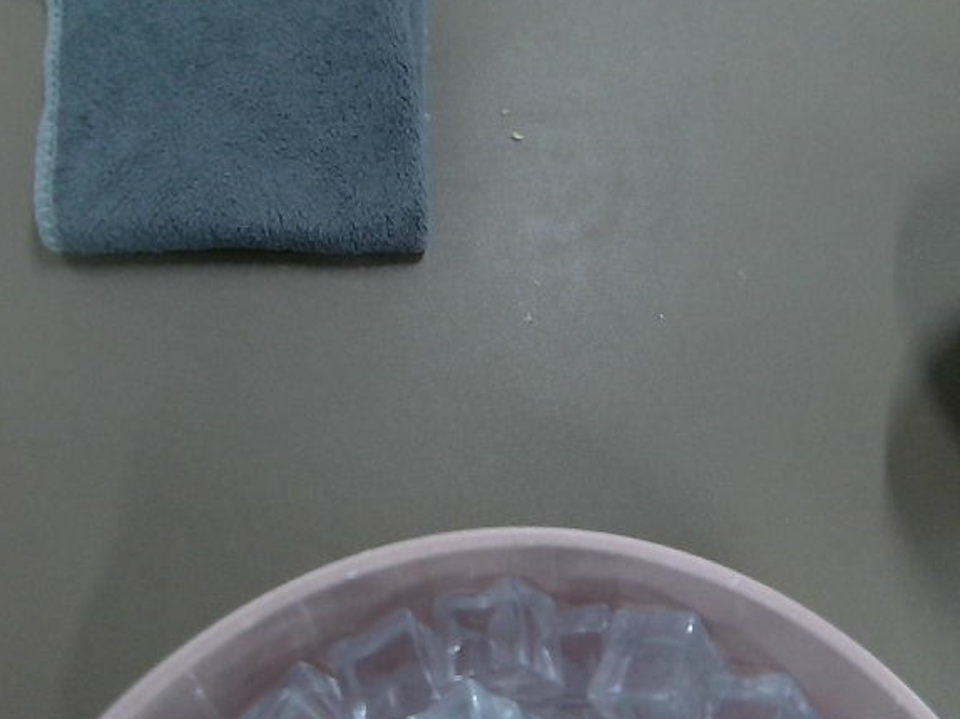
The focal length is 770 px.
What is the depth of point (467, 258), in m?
0.264
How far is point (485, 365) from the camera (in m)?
0.255
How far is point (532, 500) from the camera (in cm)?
24.6
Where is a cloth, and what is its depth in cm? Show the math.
Location: (214, 117)
Endpoints: (42, 122), (422, 122)
Apparent span = 422 - 42 = 380 px
True span ≈ 12.3 cm
Distance = focal length · true span / apparent span = 770 · 12.3 / 380 = 24.9 cm
